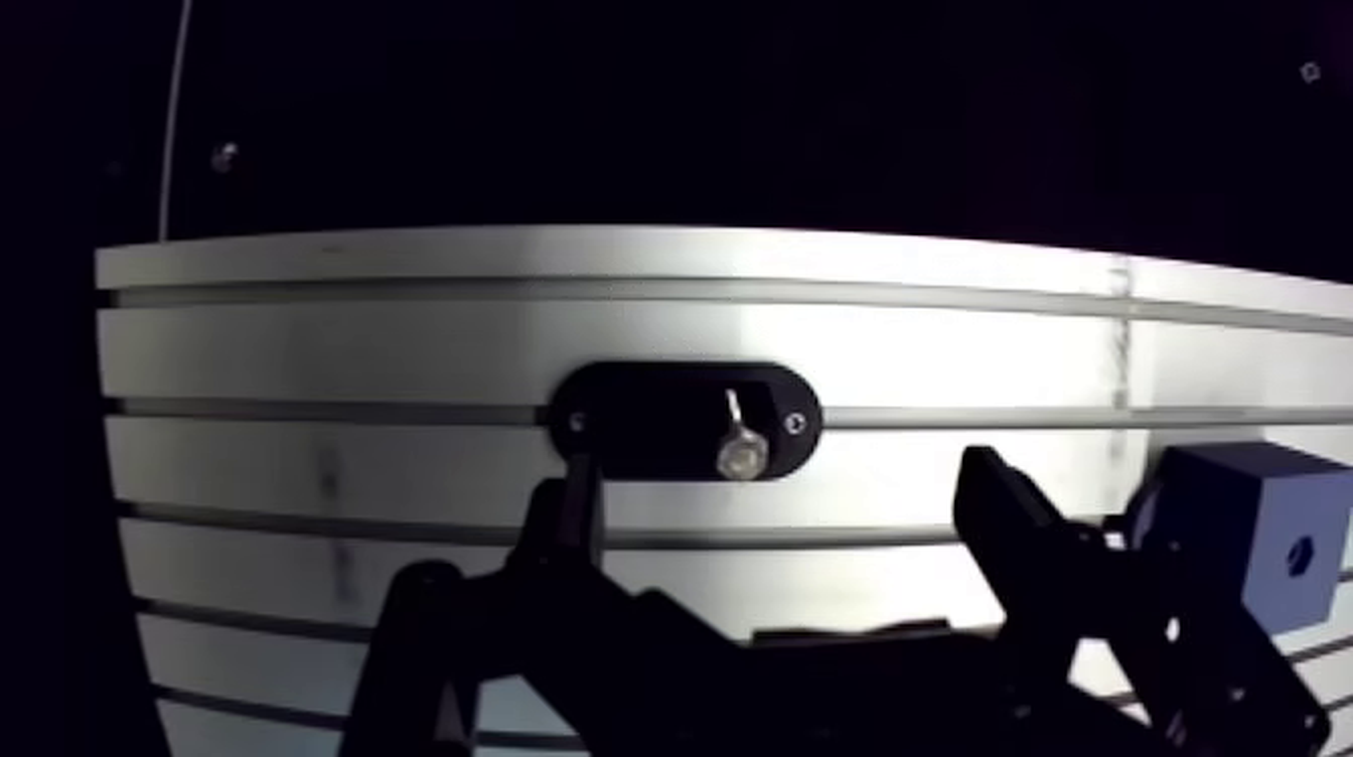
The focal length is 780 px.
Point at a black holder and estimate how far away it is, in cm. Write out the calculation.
Pixel: (645, 419)
Edges: (681, 361), (681, 480)
Size in the image = 480 − 361 = 119 px
Real size ≈ 4.5 cm
Distance = focal length × real size ÷ size in the image = 780 × 4.5 ÷ 119 = 29.5 cm
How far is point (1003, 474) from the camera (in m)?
0.150
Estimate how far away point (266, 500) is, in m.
0.304
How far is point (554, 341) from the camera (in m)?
0.297
